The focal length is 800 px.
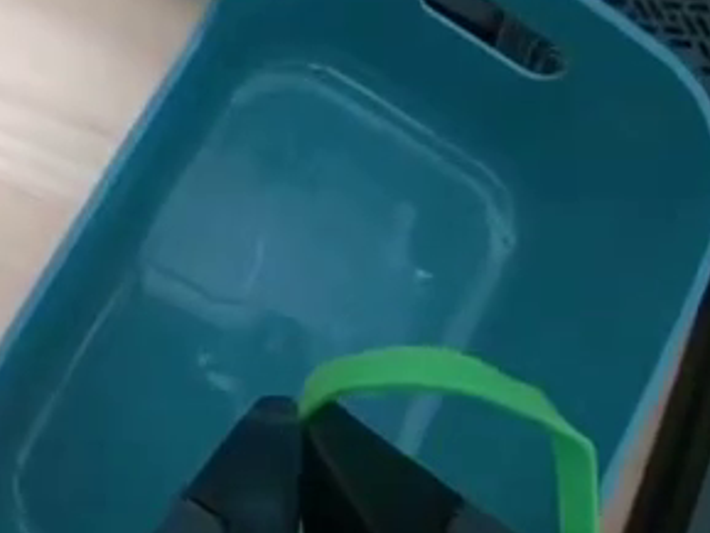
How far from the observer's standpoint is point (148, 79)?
0.19 m

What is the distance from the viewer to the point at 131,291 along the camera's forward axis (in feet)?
0.58

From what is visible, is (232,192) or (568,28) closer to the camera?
(568,28)

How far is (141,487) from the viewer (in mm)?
172

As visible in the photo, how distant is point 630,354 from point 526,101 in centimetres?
5.8

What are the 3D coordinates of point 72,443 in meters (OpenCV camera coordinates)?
(-0.062, 0.039, 0.168)

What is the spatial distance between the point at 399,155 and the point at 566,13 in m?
0.05

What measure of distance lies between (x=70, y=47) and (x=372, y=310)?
95 millimetres

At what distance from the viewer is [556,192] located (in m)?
0.19

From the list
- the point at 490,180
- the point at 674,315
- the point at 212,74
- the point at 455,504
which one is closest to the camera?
the point at 455,504

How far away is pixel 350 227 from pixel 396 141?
2.4cm

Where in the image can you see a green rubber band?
(472,435)

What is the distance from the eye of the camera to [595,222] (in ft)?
0.59

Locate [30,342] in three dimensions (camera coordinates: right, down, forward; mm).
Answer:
(-62, 15, 145)

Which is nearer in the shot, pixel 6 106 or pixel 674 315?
pixel 674 315

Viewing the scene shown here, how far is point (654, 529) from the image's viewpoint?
0.20 m

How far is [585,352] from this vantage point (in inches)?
6.58

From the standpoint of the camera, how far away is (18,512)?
162 mm
